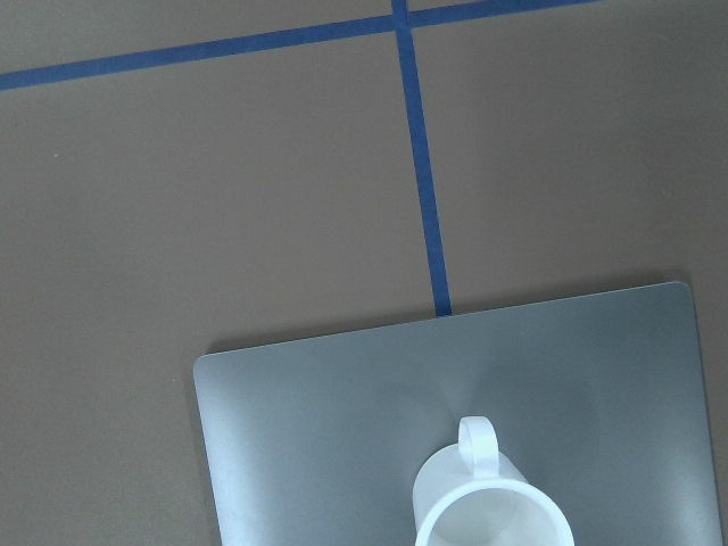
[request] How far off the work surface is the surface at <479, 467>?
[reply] 63 mm
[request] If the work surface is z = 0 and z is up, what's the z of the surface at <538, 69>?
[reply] 0 mm
